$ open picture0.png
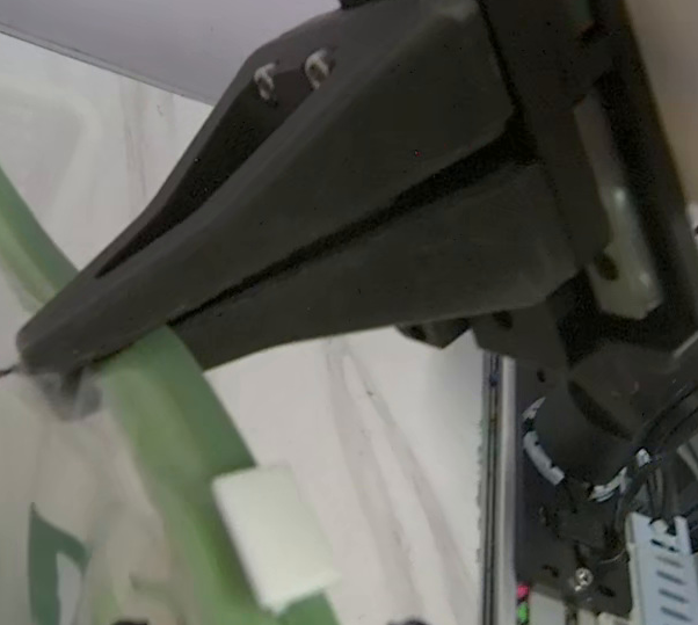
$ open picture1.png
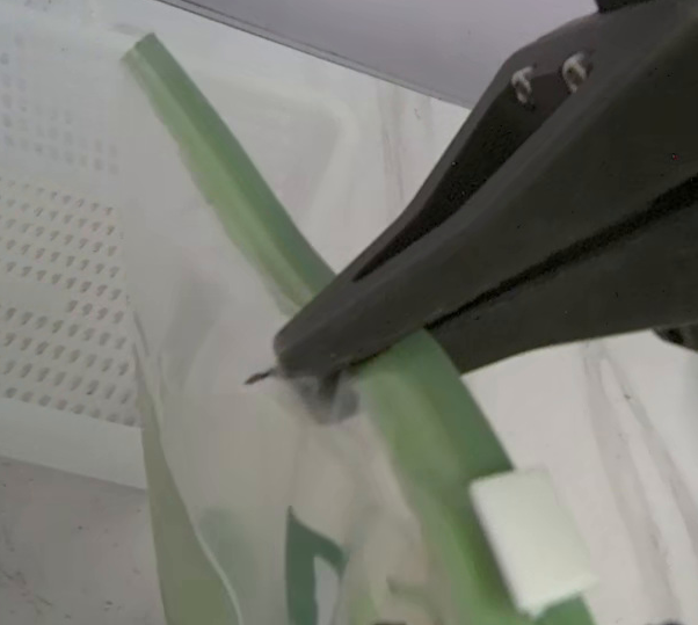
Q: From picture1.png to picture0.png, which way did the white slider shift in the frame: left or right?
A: Left.
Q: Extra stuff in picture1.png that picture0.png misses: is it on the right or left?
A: Left.
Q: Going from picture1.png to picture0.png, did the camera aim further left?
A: No.
